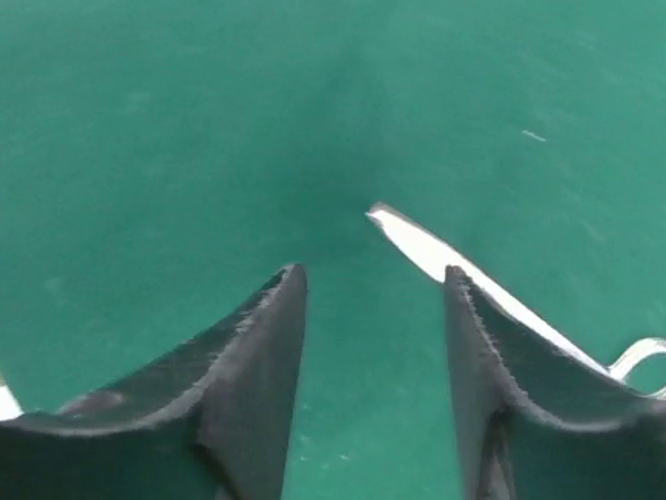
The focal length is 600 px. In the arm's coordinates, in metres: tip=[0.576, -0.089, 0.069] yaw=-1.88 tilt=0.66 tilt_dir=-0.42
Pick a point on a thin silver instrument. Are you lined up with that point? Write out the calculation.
Thin silver instrument: pixel (427, 252)
Going straight down, the gripper lands at: (368, 222)
Gap right in the picture ~ 0.019 m
Gap up in the picture ~ -0.011 m
Picture right, in the arm's axes = (cos(yaw), sin(yaw)) = (cos(-1.88), sin(-1.88)) = (-0.304, -0.953)
Picture up, in the arm's axes = (-sin(yaw), cos(yaw)) = (0.953, -0.304)
Move = gap right * picture right + gap up * picture up = 0.019 * (-0.304, -0.953) + (-0.011) * (0.953, -0.304) = (-0.016, -0.015) m
Goal = tip + move = (0.576, -0.089) + (-0.016, -0.015) = (0.560, -0.104) m
Length of the move = sqrt((-0.016)**2 + (-0.015)**2) = 0.022 m
Lined up (within 0.02 m)? 0.022 >= 0.02, so no
